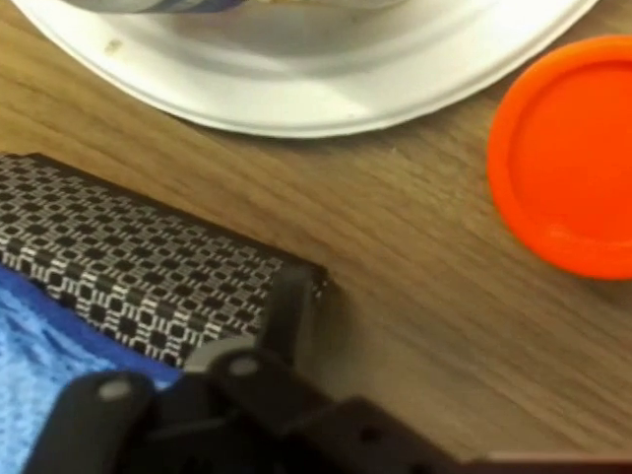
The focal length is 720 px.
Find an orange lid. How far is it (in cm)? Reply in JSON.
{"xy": [618, 147], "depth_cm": 15.3}
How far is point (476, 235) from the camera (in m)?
0.22
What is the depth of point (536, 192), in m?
0.16
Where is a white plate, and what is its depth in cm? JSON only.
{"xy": [269, 70], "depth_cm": 20.5}
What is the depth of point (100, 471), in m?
0.09
